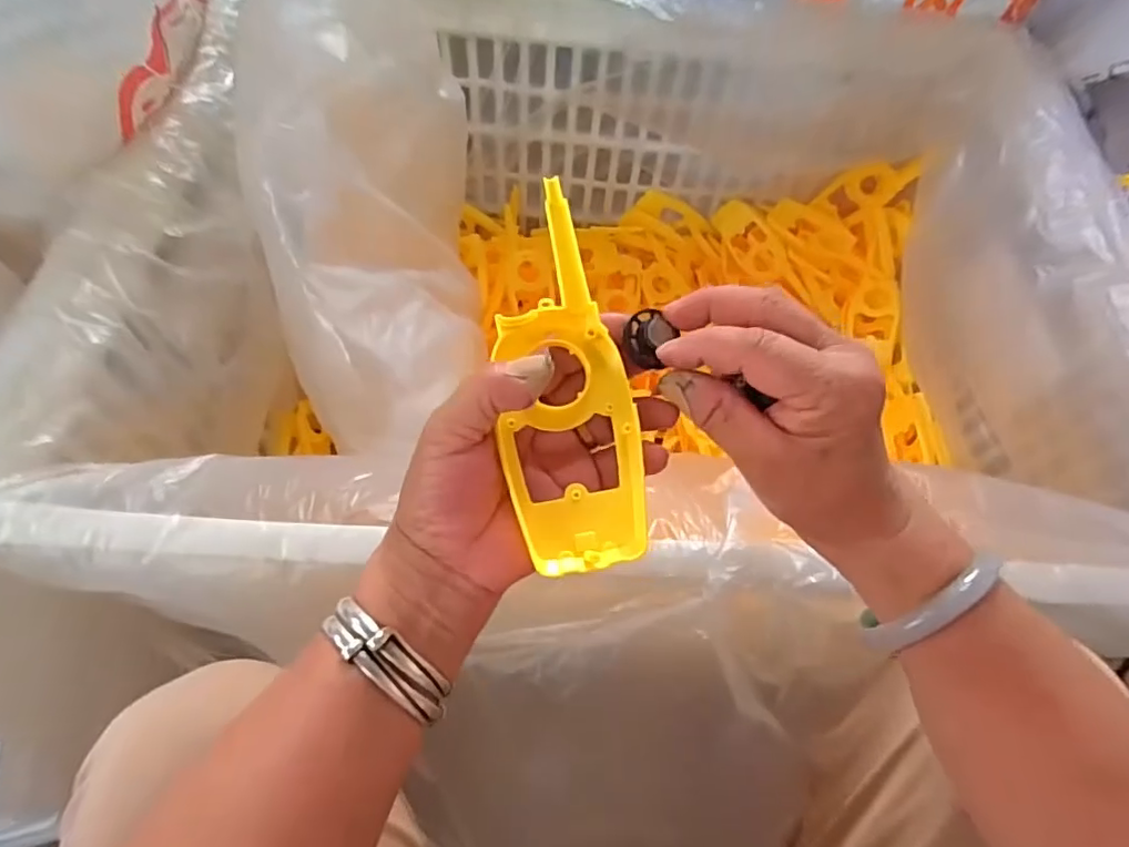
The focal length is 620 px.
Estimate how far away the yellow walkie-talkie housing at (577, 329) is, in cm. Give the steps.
Edges: (544, 177), (630, 560)
Real size ≈ 16.8 cm
Apparent size = √((630 - 544)² + (560 - 177)²) = 393 px
Depth = focal length × real size / apparent size = 620 × 16.8 / 393 = 26.5 cm
